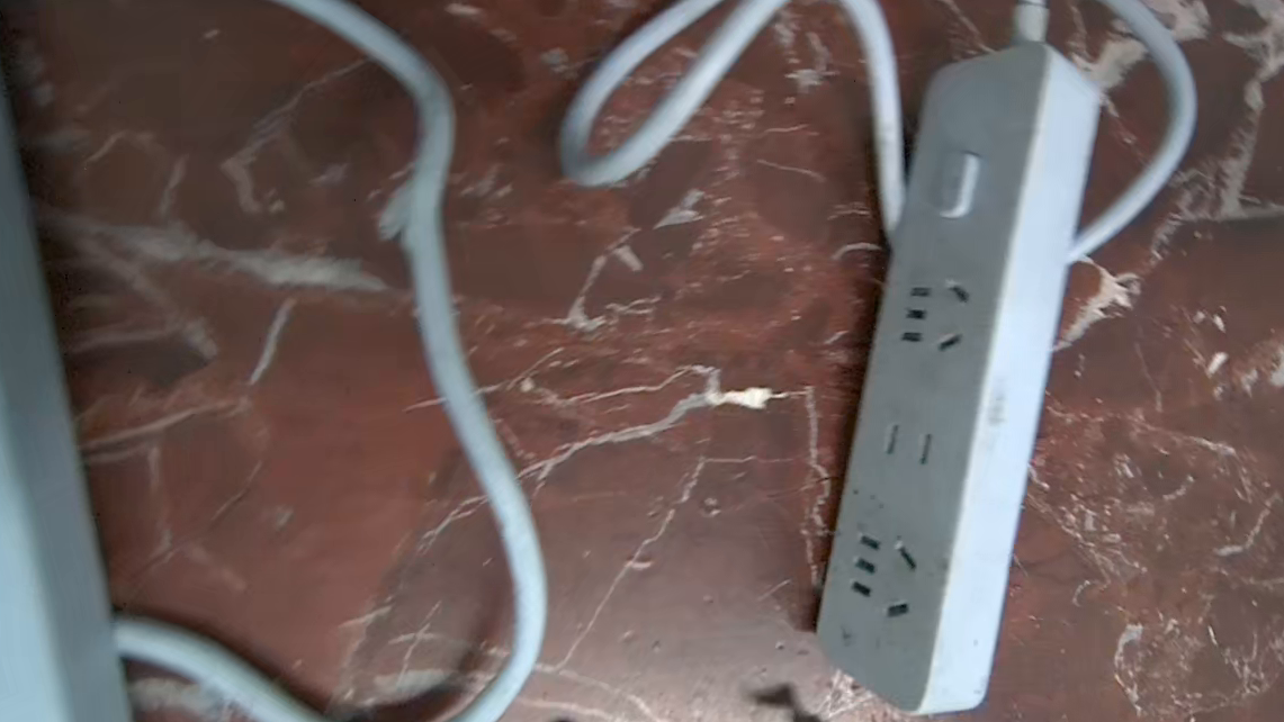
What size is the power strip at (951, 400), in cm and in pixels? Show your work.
True size ≈ 17.5 cm
Opposite edges: (893, 702), (1021, 44)
Size in pixels = √((1021 - 893)² + (702 - 44)²) = 670 px
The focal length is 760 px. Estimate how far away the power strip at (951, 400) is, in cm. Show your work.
Depth = focal length × true size / size in pixels = 760 × 17.5 / 670 = 19.9 cm
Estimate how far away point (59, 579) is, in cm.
15.9
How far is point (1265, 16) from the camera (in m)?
0.308
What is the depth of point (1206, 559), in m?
0.285
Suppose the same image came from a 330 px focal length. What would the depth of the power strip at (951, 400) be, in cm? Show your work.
Depth = focal length × true size / size in pixels = 330 × 17.5 / 670 = 8.6 cm
